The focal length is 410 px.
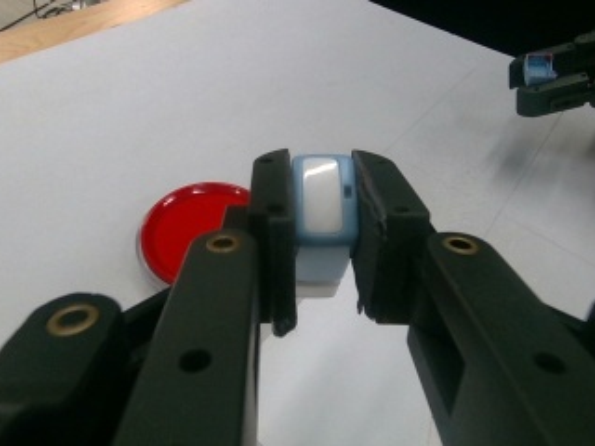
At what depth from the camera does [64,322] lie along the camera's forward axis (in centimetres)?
6.0

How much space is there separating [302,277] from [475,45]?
0.45 meters

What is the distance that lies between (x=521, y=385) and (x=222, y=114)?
0.30 metres

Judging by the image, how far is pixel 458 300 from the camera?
2.55 inches

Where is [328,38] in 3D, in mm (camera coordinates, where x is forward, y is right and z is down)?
(423, 32, -194)

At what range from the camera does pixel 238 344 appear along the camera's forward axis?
0.180 feet

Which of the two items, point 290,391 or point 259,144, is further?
point 259,144

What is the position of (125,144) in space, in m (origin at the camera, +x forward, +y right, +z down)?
(0.284, -0.122, -0.056)

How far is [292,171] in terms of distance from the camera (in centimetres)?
10.4

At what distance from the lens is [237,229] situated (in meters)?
0.08

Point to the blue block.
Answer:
(322, 223)

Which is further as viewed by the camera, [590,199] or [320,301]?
[590,199]

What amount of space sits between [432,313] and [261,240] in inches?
1.45

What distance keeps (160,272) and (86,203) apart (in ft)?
0.27

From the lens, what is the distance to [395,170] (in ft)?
0.33

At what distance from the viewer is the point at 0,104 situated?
0.972ft

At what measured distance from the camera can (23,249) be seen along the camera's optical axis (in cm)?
22.0

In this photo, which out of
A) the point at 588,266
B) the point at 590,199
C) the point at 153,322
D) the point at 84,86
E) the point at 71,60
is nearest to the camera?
the point at 153,322
